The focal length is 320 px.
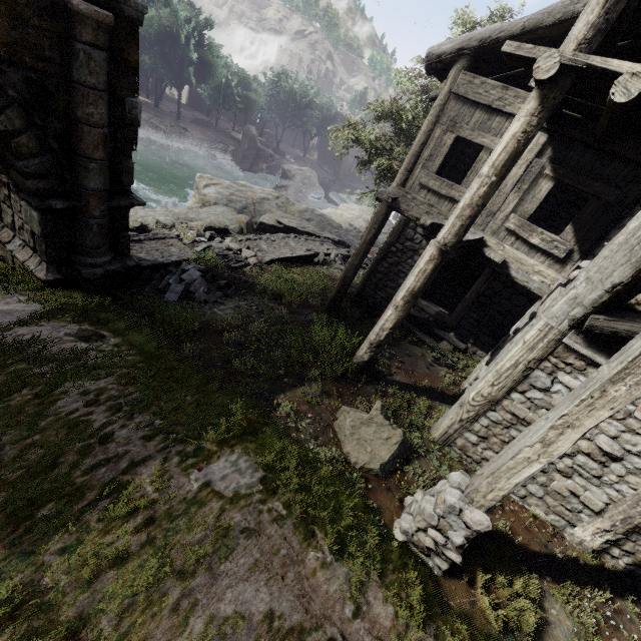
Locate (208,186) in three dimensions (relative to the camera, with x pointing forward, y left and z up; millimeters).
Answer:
(20953, 7301, 8741)

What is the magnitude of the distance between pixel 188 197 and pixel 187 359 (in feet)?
78.7

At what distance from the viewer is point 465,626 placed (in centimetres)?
373

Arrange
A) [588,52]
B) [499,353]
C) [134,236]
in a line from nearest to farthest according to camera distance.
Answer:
[588,52], [499,353], [134,236]

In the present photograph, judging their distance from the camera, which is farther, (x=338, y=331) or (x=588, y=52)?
(x=338, y=331)

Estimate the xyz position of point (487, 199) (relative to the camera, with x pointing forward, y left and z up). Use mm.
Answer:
(5324, -2770, 2005)

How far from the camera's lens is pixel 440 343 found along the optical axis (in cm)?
1089

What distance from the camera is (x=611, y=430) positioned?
4.84 meters

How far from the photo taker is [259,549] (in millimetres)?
3748

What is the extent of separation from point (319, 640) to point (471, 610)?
7.09 ft

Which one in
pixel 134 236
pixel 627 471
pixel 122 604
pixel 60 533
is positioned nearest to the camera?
pixel 122 604

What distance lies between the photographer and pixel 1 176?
6.57 metres

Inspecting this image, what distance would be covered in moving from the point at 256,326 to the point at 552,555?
7.31m

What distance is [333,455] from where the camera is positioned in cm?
547

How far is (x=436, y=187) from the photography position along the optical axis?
802cm

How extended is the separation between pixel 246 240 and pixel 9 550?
13028mm

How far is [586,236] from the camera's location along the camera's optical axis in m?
6.52

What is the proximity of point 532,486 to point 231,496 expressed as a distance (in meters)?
5.14

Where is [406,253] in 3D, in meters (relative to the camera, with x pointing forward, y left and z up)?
(11.15, -2.98, 2.32)

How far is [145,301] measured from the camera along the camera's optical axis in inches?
333

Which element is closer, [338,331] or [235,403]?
[235,403]

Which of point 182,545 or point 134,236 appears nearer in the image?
point 182,545

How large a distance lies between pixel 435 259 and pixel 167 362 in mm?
5269
